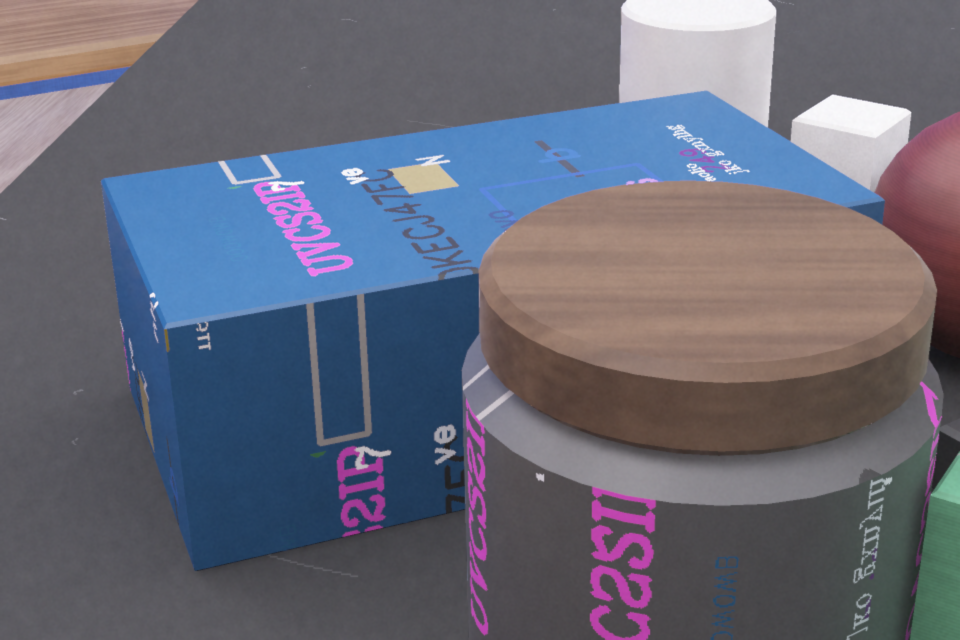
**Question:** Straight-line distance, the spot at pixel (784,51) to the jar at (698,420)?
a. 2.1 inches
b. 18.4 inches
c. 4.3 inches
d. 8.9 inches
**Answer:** b.

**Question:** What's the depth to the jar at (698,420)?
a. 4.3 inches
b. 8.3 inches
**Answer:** b.

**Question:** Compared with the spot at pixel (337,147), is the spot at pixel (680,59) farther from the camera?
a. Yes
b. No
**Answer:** a.

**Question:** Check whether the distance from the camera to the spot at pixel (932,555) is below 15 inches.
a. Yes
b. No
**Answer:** a.

